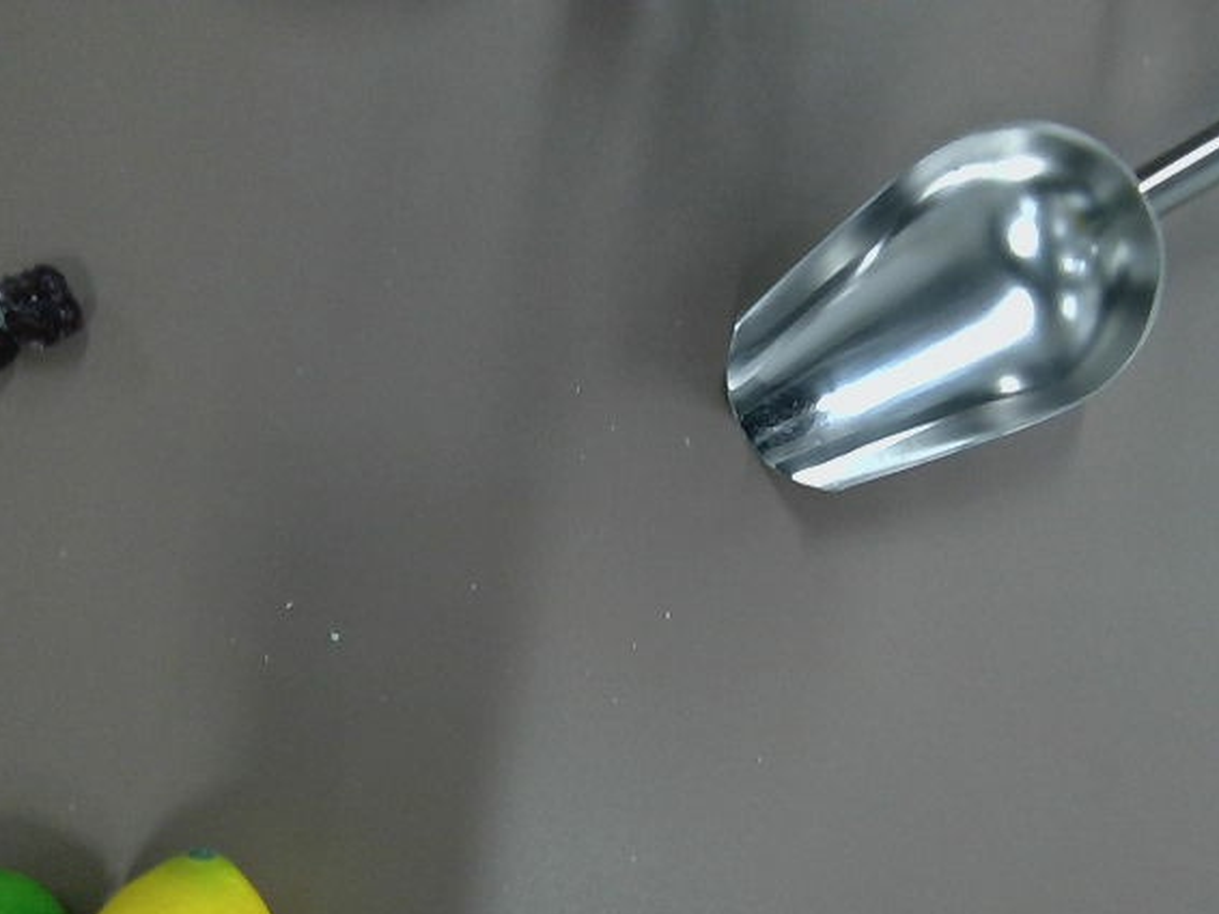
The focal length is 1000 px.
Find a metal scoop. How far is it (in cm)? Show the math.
Location: (989, 289)
Edge pixels: (1006, 125), (1108, 381)
Size in the image = √((1108 - 1006)² + (381 - 125)²) = 276 px
True size ≈ 9.2 cm
Depth = focal length × true size / size in the image = 1000 × 9.2 / 276 = 33.3 cm
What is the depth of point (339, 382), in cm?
35.6
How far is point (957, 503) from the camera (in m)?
0.367
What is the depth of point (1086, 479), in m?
0.370
